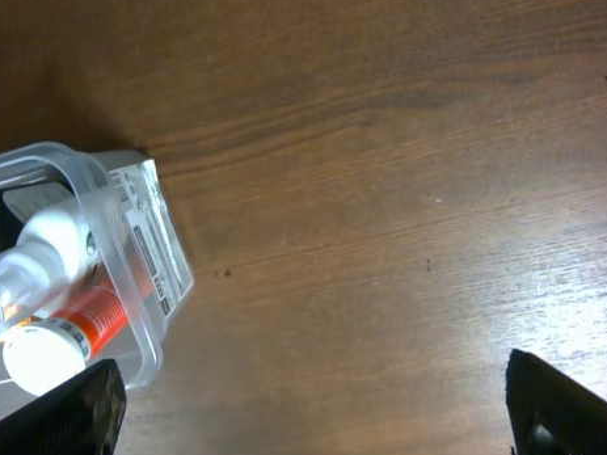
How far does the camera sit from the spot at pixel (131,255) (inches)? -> 8.7 inches
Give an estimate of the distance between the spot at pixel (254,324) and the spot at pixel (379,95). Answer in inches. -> 7.2 inches
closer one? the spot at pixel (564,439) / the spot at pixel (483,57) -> The spot at pixel (564,439)
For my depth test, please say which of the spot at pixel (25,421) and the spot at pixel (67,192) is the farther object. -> The spot at pixel (67,192)
